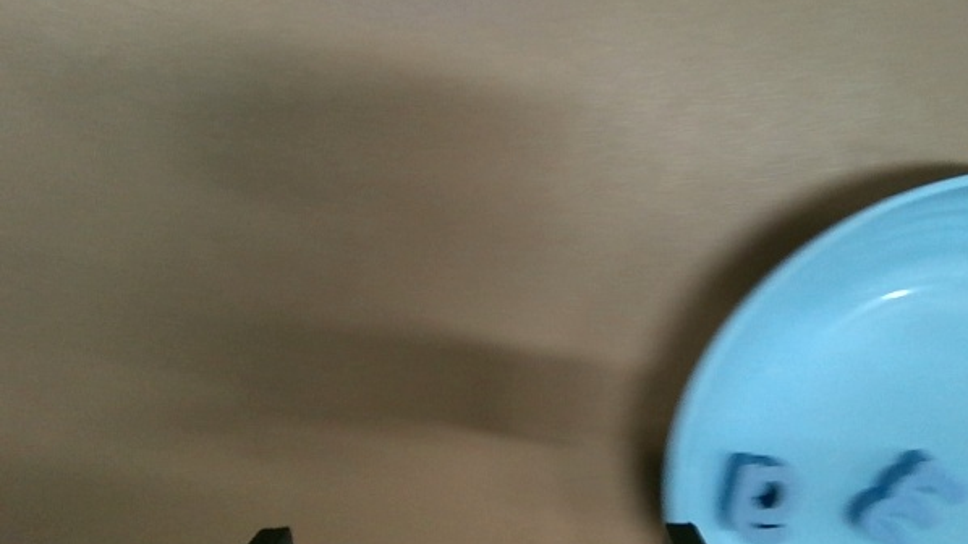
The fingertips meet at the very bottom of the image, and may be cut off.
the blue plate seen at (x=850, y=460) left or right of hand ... right
